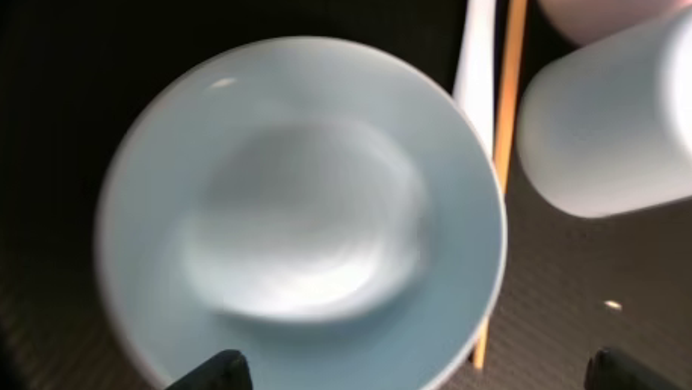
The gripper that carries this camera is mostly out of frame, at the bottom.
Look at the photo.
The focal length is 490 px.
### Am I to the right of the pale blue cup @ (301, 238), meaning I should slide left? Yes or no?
Yes

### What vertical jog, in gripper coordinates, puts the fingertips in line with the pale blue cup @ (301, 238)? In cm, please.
2.5 centimetres down

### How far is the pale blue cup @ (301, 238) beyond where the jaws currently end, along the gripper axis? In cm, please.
9.4 centimetres

